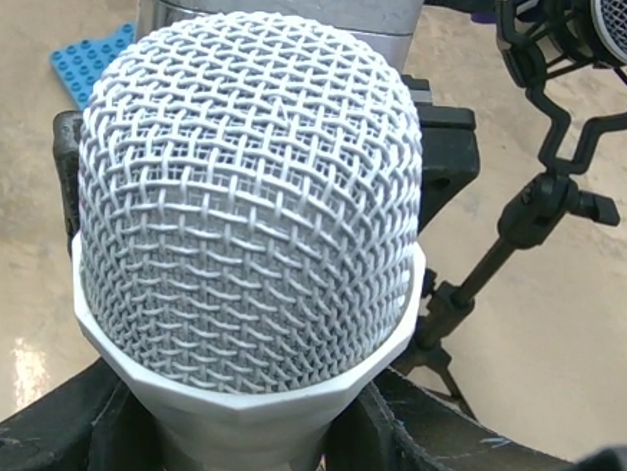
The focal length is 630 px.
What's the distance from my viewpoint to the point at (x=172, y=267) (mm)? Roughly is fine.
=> It's 66 millimetres away.
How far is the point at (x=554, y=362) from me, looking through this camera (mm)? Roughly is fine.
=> It's 547 millimetres away.
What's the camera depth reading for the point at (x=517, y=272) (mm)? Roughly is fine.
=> Close to 587 millimetres.
